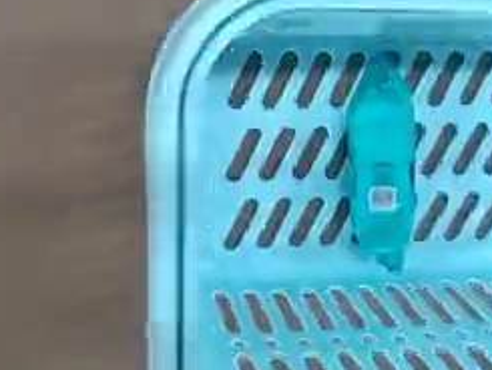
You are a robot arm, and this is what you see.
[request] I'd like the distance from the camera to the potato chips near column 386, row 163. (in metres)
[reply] 0.463 metres.
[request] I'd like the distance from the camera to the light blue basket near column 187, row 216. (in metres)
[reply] 0.319 metres.
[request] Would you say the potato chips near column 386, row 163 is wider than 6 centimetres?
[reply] No.
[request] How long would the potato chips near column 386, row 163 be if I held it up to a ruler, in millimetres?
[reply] 132 millimetres.
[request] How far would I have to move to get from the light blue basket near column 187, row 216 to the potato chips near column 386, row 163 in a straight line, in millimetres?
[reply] 190 millimetres.
